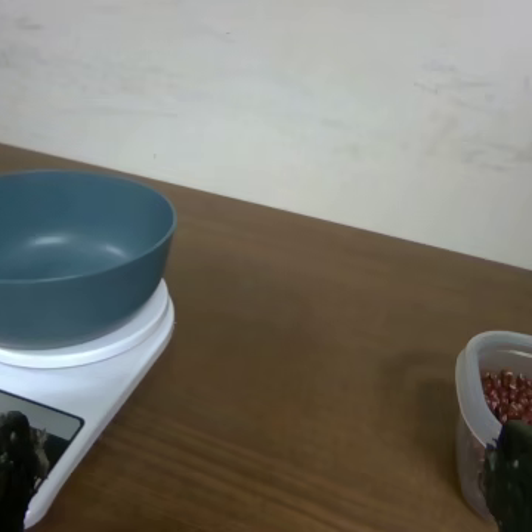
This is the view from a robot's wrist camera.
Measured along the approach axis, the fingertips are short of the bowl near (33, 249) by 279 millimeters.
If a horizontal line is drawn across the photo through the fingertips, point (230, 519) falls below it.
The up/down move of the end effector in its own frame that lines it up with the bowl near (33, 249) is 75 millimeters down.
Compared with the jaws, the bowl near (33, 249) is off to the left.
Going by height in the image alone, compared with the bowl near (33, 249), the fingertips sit lower.
